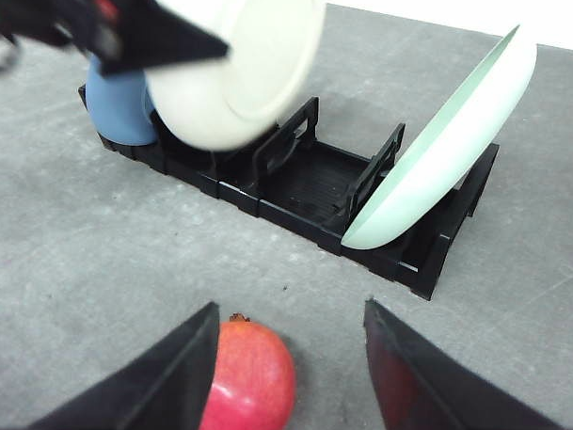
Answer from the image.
**I'm trying to tell which is farther from the camera, the white plate near column 240, row 65 or the pomegranate near column 250, row 379.**
the white plate

**Determine the distance from the white plate near column 240, row 65 to the point at column 57, row 79.**
0.454 m

**From the camera's point of view, is the point at column 429, row 288 or the point at column 222, row 206 farther away?**
the point at column 222, row 206

**Tell me the distance from the viewpoint to the point at column 423, row 364.**
0.088 m

**Measure the straight-line distance from the point at column 423, row 183 to the pomegranate near column 250, row 379.**
0.149 m

**Give the depth of the point at column 423, row 183 relative to the camera.**
0.241 m

**Please report the distance between the lens and the point at column 129, row 393.**
0.077 m

